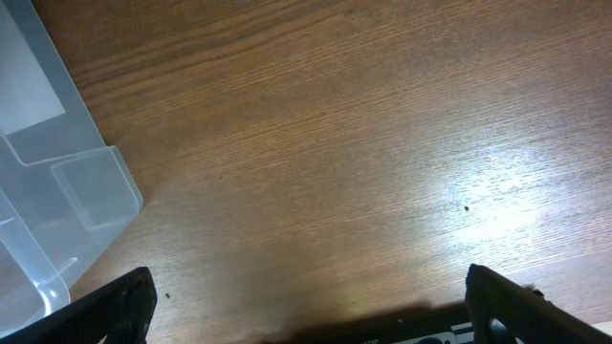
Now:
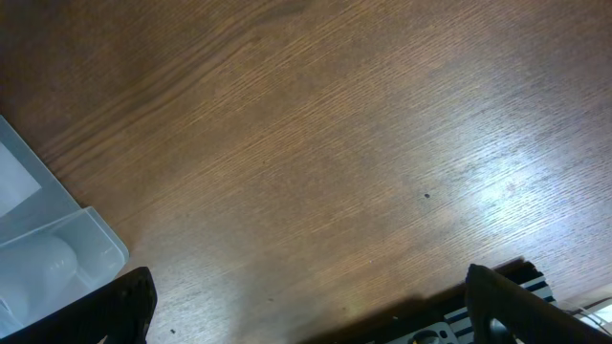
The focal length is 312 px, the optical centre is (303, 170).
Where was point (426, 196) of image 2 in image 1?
[466, 208]
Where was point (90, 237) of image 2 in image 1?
[106, 178]
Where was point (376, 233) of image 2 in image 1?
[407, 235]
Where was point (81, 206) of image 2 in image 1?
[106, 143]
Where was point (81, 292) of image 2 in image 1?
[80, 236]
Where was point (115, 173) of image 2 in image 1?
[153, 115]
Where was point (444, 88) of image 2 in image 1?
[514, 108]
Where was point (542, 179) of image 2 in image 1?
[574, 215]
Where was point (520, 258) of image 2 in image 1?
[532, 285]
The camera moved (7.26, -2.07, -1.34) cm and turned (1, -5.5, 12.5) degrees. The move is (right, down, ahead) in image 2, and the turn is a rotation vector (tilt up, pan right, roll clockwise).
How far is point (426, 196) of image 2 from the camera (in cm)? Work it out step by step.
Same point in image 1: (466, 208)
Lens distortion: small
With the camera's turn undone = (466, 208) rotated by (-1, 5.5, -12.5) degrees = (512, 174)
Disparity in x = 512 - 426 = 86 px
Pixels from centre = 512 - 303 = 209 px
Depth = (focal length * move right - pixels from centre * move ahead) / disparity = (312 * 7.26 - 209 * (-1.34)) / 86 = (2265.12 - (-280.06)) / 86 = 2545.18 / 86 = 29.6 cm
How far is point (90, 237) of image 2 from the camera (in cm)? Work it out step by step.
Same point in image 1: (106, 178)
Lens distortion: small
With the camera's turn undone = (106, 178) rotated by (-1, 5.5, -12.5) degrees = (152, 220)
Disparity in x = 152 - 90 = 62 px
Pixels from centre = 152 - 303 = -151 px
Depth = (focal length * move right - pixels from centre * move ahead) / disparity = (312 * 7.26 - (-151) * (-1.34)) / 62 = (2265.12 - 202.34) / 62 = 2062.78 / 62 = 33.3 cm
